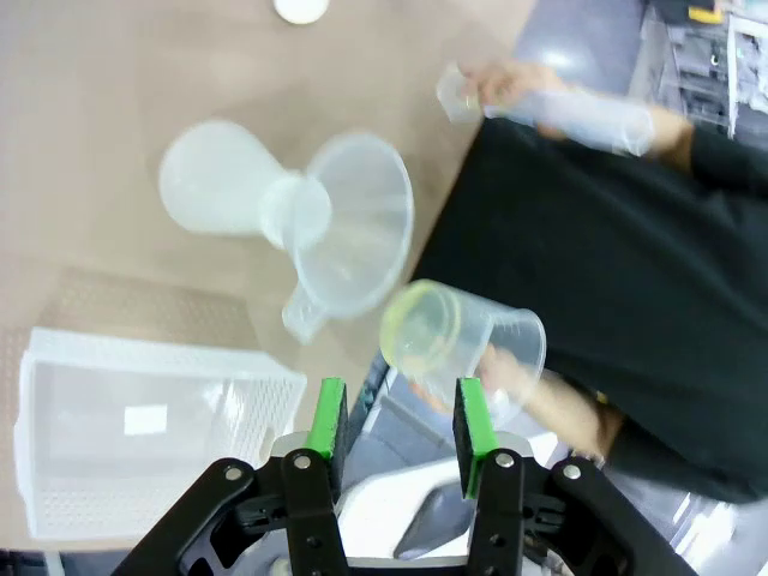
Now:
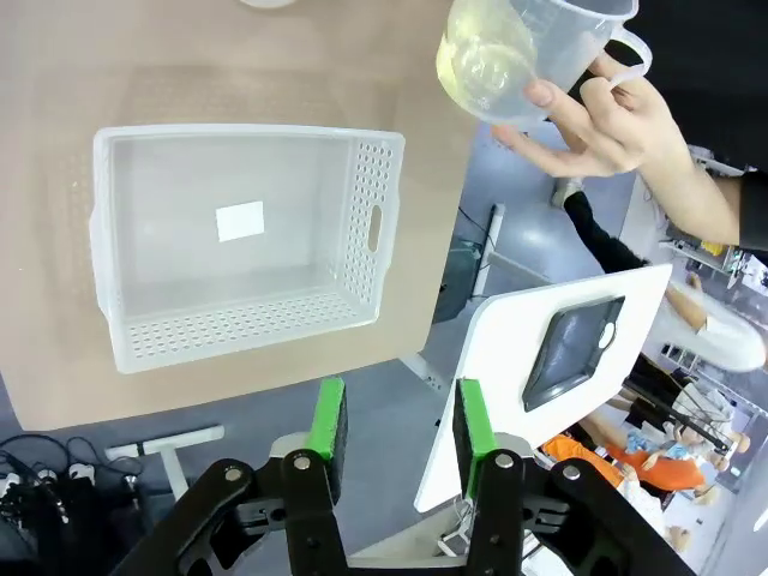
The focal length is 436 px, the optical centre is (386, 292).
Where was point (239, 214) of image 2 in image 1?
[144, 414]
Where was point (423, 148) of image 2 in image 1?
[325, 362]
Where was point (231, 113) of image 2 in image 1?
[149, 326]
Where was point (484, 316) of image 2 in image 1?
[362, 493]
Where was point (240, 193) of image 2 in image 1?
[149, 397]
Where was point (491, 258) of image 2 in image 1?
[384, 398]
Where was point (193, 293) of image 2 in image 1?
[98, 471]
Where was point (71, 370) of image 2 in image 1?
out of view
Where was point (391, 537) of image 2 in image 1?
out of view
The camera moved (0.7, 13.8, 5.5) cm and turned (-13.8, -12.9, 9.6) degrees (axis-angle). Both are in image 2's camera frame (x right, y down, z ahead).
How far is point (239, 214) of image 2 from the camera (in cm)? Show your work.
Match in image 1: (144, 414)
Lens distortion: too large to triangulate
Depth ≈ 42.6 cm
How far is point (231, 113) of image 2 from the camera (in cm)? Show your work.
Match in image 1: (149, 326)
Lens distortion: too large to triangulate
Depth ≈ 37.5 cm
